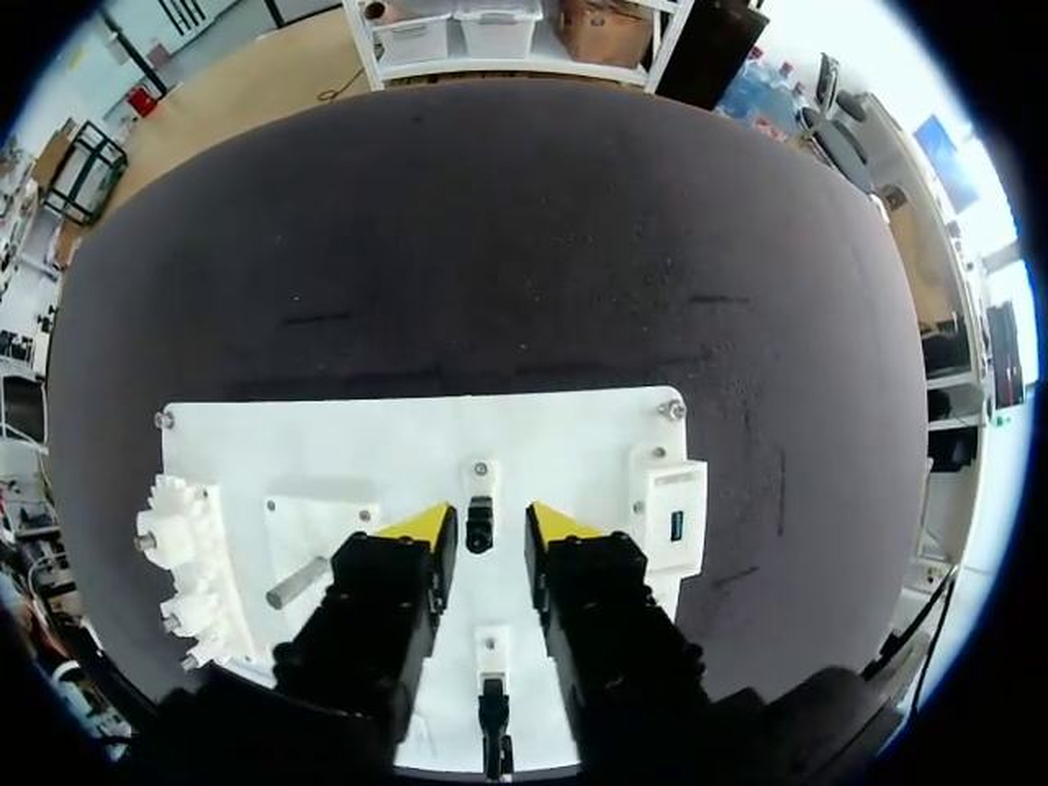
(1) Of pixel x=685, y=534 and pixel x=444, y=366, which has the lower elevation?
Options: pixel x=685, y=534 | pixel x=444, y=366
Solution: pixel x=444, y=366
